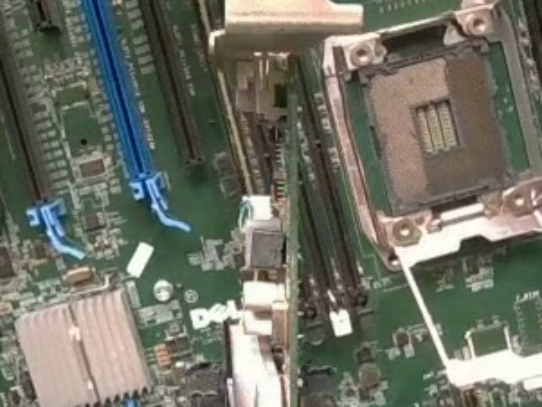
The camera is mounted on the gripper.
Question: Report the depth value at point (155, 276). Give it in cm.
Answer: 28.2cm

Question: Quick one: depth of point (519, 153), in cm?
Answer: 28.8cm

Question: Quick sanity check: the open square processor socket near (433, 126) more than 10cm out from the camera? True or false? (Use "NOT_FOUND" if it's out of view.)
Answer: true

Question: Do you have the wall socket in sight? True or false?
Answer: false

